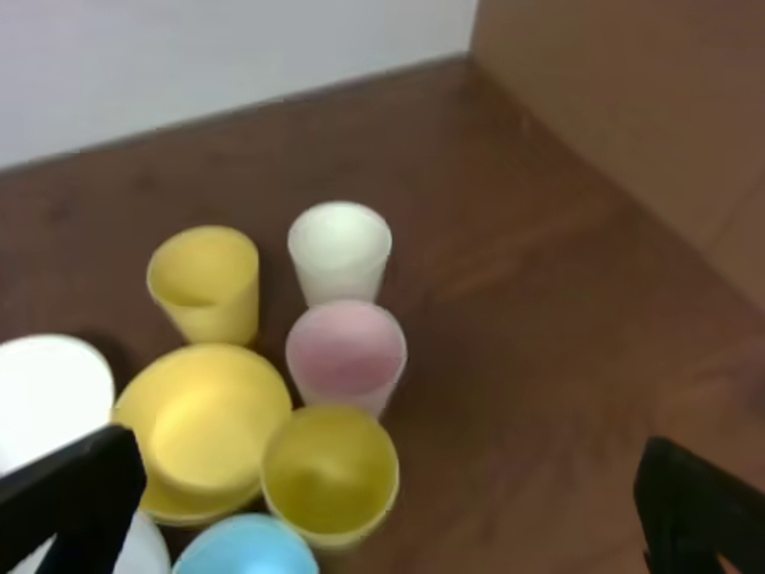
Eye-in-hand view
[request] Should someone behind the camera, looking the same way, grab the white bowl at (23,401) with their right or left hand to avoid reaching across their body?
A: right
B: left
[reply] B
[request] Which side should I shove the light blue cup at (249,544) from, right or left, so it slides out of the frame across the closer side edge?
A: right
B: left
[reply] A
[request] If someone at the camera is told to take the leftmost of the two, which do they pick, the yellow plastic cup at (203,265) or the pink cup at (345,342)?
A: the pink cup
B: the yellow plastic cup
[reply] B
